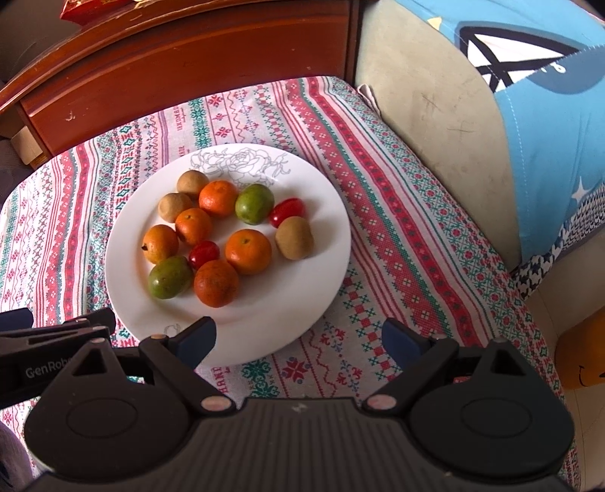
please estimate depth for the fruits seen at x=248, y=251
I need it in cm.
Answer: 19.0 centimetres.
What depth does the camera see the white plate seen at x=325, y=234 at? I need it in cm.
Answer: 21.7 centimetres.
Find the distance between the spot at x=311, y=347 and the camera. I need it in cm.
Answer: 18.5 centimetres.
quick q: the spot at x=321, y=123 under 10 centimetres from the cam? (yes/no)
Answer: No.
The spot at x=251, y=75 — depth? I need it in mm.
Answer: 299 millimetres.
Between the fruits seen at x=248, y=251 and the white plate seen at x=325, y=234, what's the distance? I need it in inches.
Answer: 2.5 inches.
